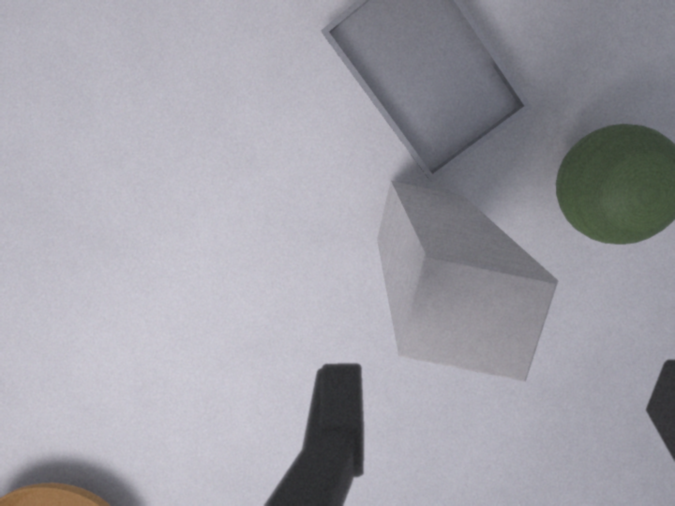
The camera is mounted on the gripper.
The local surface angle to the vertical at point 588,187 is 40°.
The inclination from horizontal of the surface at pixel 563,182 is 84°.
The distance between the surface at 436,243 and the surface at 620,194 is 3.9 inches.
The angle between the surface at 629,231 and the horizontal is 40°.
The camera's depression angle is 75°.
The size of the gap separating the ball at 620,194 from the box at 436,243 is 1.3 inches.
